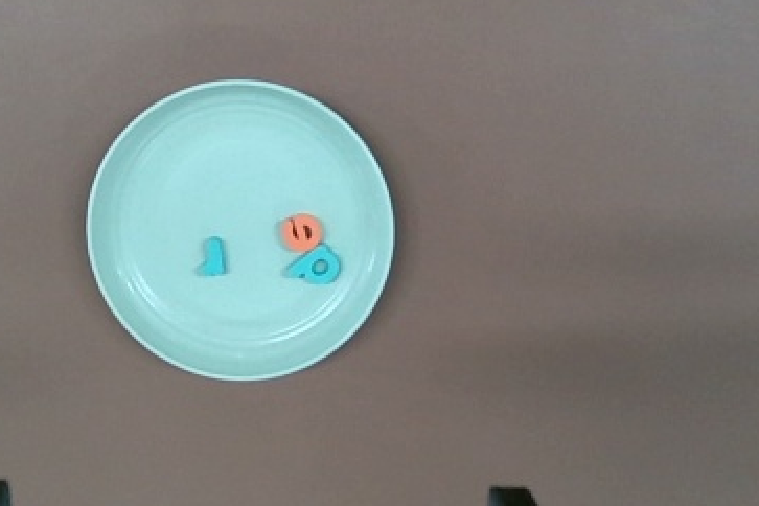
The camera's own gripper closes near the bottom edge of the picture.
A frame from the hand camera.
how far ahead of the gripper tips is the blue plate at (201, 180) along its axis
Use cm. That'd be 38.3 centimeters.
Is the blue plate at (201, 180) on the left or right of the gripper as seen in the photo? Looks like left.
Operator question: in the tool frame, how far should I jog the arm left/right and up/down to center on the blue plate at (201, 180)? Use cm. The gripper should go 5.8 centimeters left and 3.5 centimeters up.
